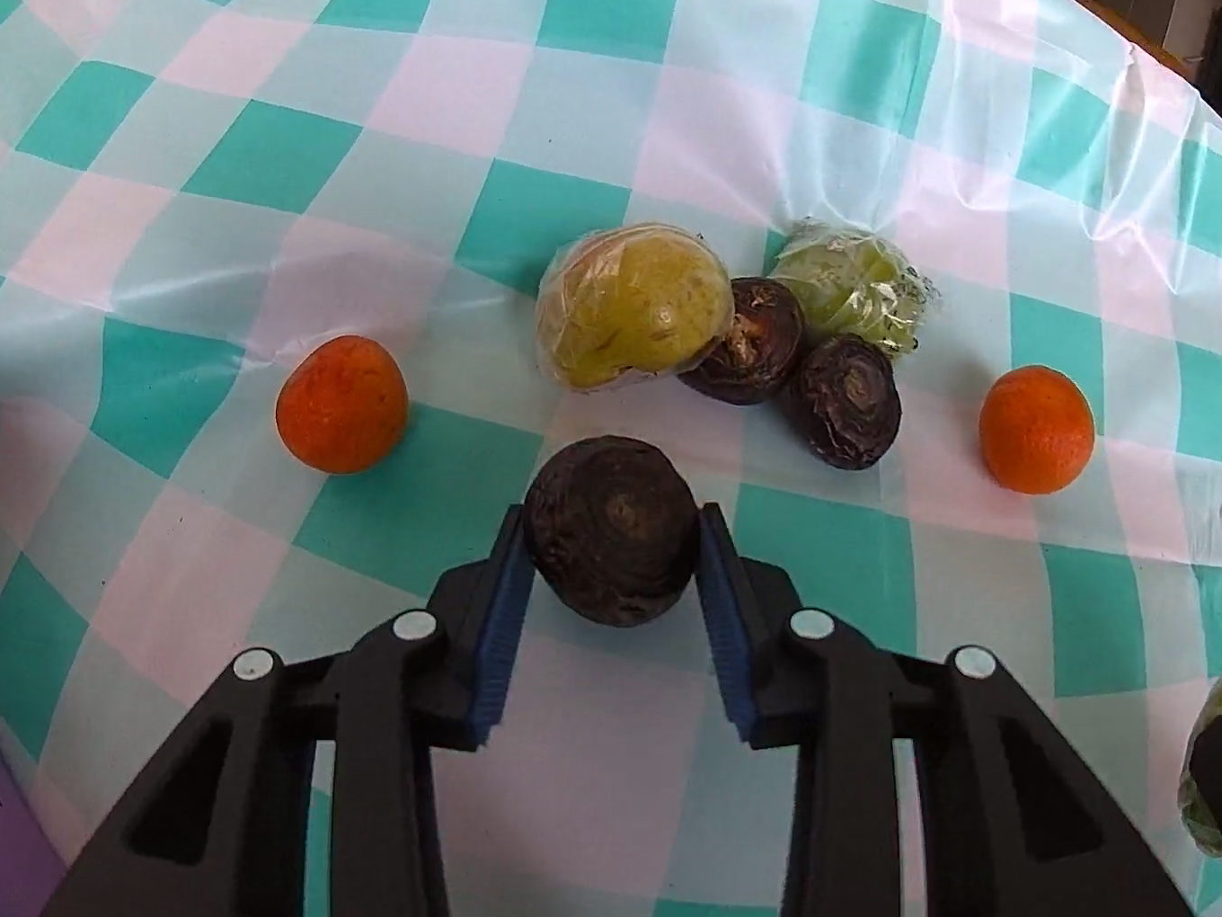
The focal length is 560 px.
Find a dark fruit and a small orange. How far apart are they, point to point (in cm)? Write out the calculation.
Dark fruit: at (611, 518), depth ≈ 10.7 cm
Small orange: at (1035, 421), depth ≈ 14.2 cm
Gap in the image plane ≈ 13.8 cm
Depth gap = 14.2 - 10.7 = 3.5 cm
Straight-line distance = √(gap in the image plane² + depth gap²) = √(13.8² + 3.5²) = 14.2 cm
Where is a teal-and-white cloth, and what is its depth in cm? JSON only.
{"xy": [187, 156], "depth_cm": 15.5}
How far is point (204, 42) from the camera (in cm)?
16.9
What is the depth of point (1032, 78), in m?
0.17
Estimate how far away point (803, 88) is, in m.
0.19
